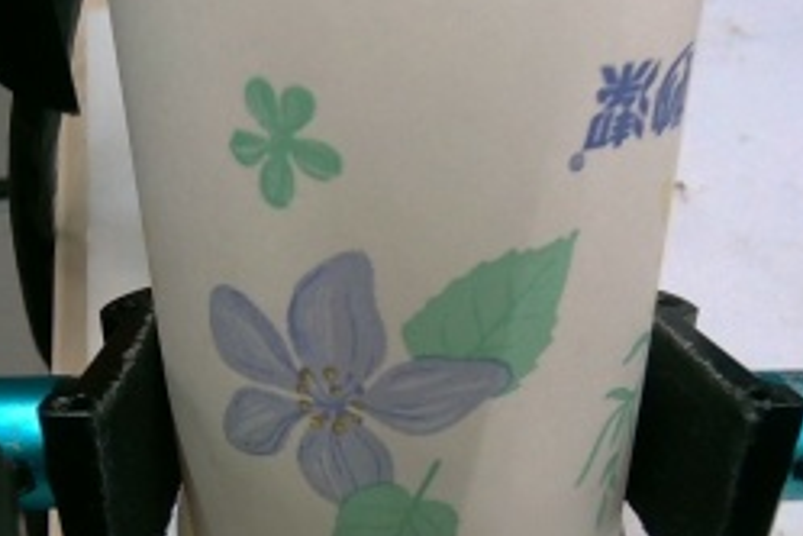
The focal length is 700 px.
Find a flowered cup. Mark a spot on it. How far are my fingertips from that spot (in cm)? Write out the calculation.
Where the fingertips would meet: at (390, 424), depth ≈ 11.2 cm
Flowered cup: at (404, 137), depth ≈ 6.1 cm
Forward = object depth - fingertip depth = 6.1 - 11.2 = -5.1 cm
Right of the fingertips ≈ -0.3 cm
Down from the fingertips ≈ -2.9 cm
Total distance = sqrt(forward^2 + right^2 + down^2) = sqrt((-5.1)^2 + (-0.3)^2 + (-2.9)^2) = 5.9 cm
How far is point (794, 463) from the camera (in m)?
0.079
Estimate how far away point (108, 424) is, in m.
0.078
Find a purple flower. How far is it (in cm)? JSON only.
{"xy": [324, 392], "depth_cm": 7.3}
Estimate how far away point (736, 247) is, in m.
0.281
